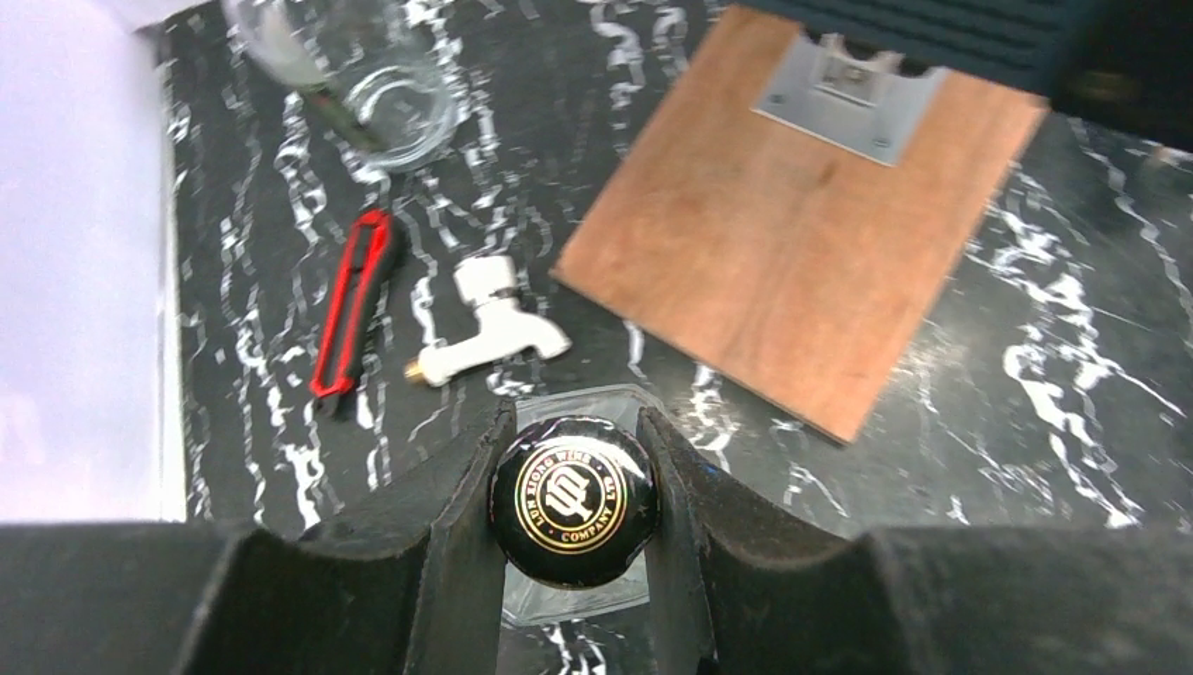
> what is distance of the gold label at (569, 484) to the camera
a: 2.9in
b: 4.5in
b: 4.5in
> how wide the gold label at (569, 484) is?
0.8in
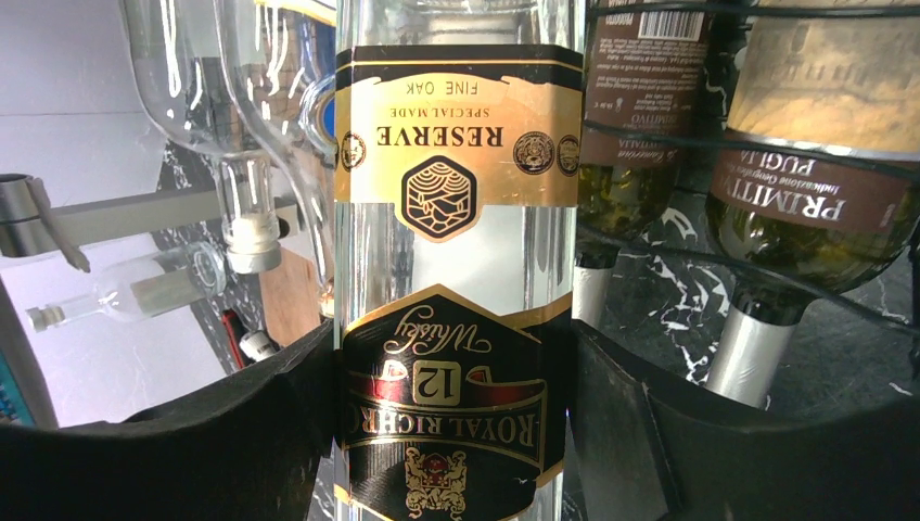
> what is distance of the wine bottle at (809, 217) to the camera
a: 6.7in
b: 3.8in
c: 2.2in
d: 11.8in
a: 6.7in
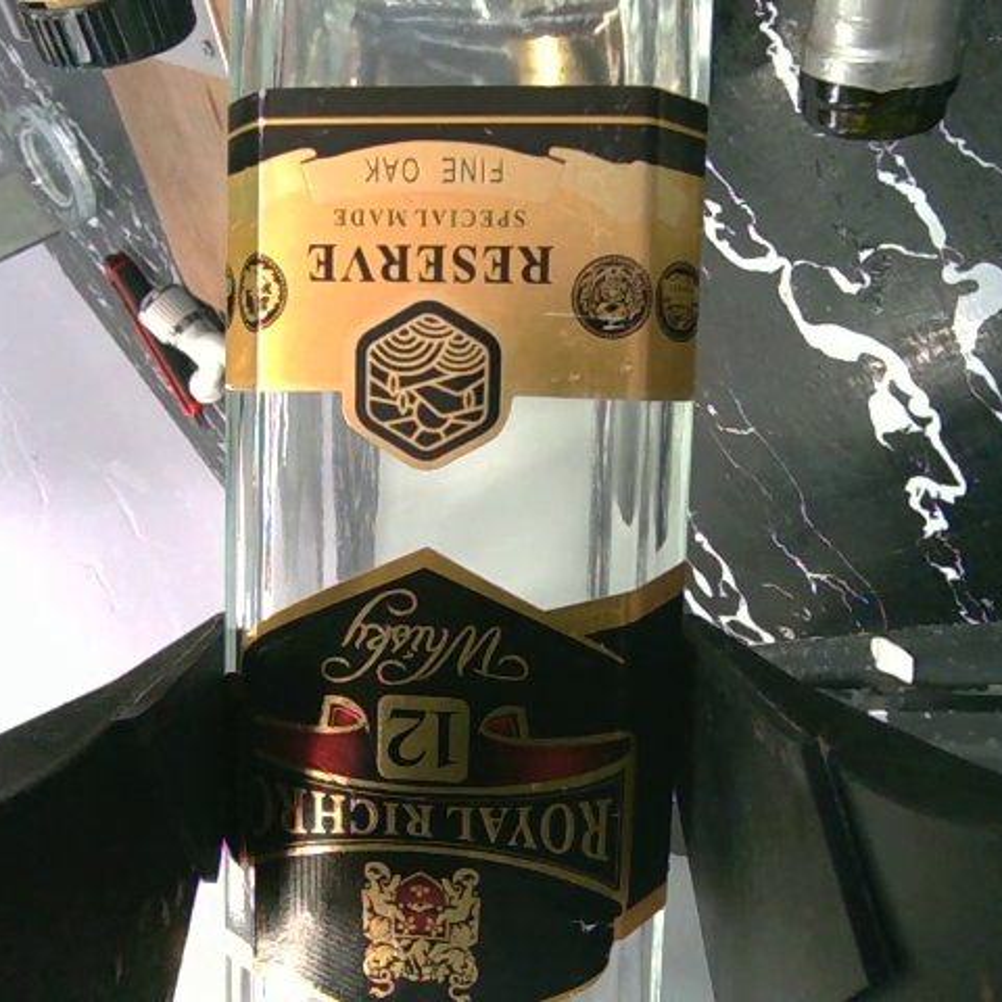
> what is distance of the gold label at (464, 220) to the camera
a: 4.3in
b: 8.0in
a: 4.3in
